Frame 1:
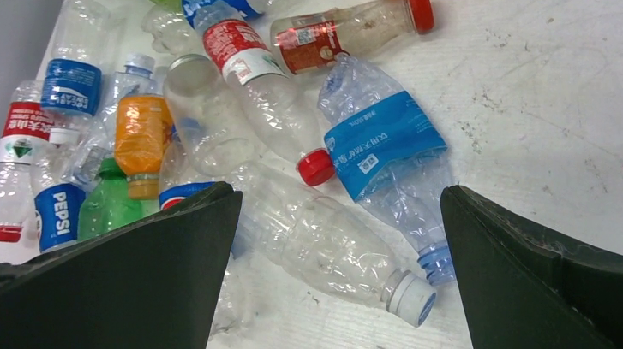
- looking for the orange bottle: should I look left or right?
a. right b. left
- b
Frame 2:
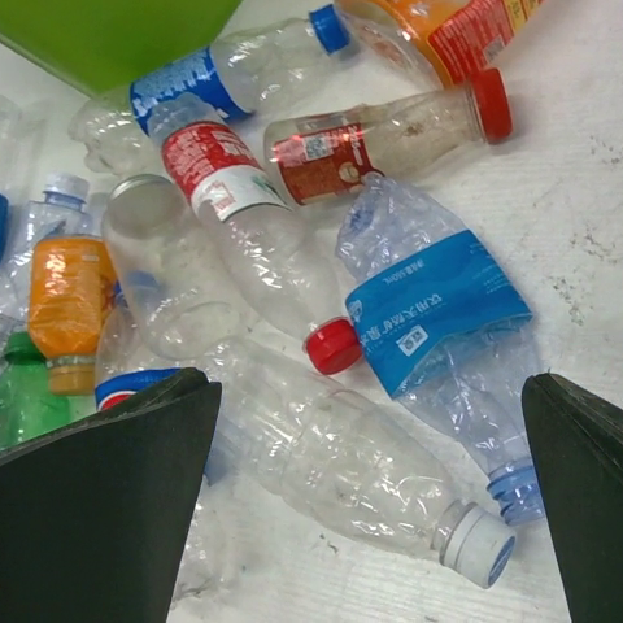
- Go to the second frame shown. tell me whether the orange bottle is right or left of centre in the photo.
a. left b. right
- a
